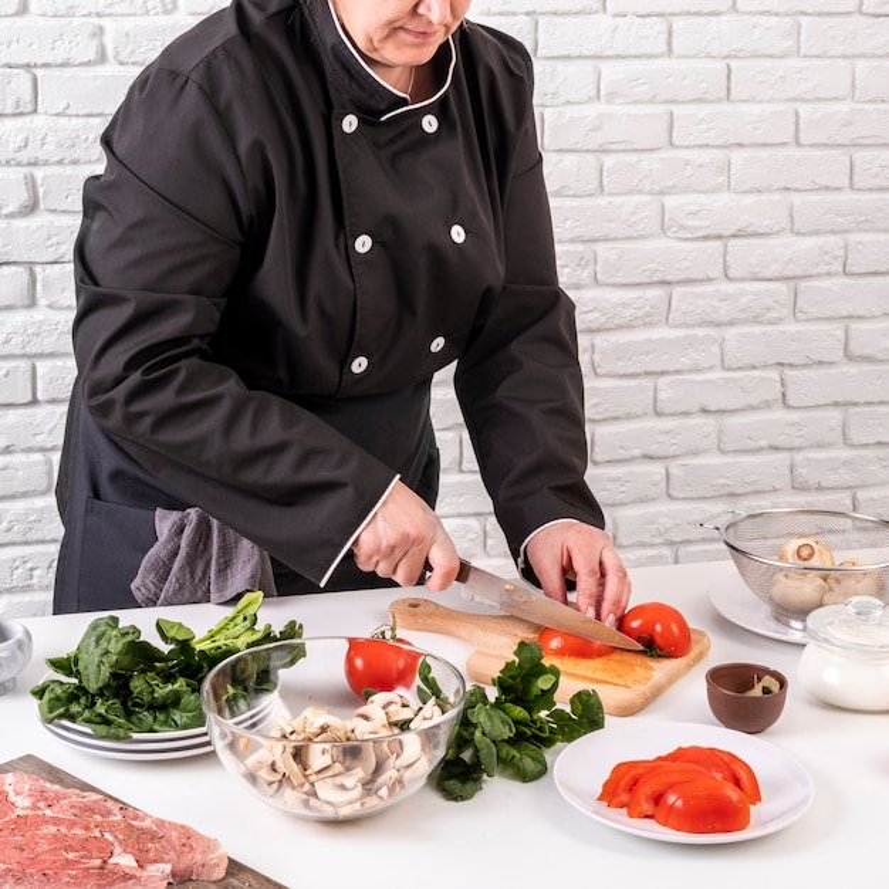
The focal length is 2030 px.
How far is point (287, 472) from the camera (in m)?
1.909
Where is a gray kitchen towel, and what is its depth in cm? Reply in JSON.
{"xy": [199, 563], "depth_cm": 203.5}
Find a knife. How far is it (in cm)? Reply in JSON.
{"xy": [536, 607], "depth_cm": 191.2}
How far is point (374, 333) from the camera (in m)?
2.083
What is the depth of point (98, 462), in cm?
215.7
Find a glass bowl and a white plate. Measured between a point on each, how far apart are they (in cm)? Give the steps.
Glass bowl: at (331, 724), depth ~ 158.5 cm
White plate: at (663, 739), depth ~ 169.7 cm
Gap across the image ~ 27.3 cm
Depth gap = 169.7 - 158.5 = 11.2 cm
Distance = sqrt(gap across the image**2 + depth gap**2) = sqrt(27.3**2 + 11.2**2) = 29.5 cm
